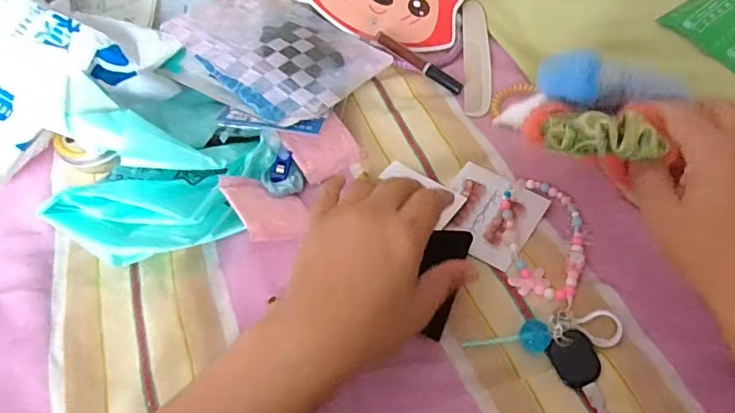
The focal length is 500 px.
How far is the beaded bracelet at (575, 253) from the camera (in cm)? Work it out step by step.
Edge pixels: (537, 181), (549, 301)
Real size ~ 9.1 cm
Size in the image = sqrt((549 - 537)**2 + (301 - 181)**2) = 121 px
Distance from the camera = focal length * real size / size in the image = 500 * 9.1 / 121 = 37.6 cm
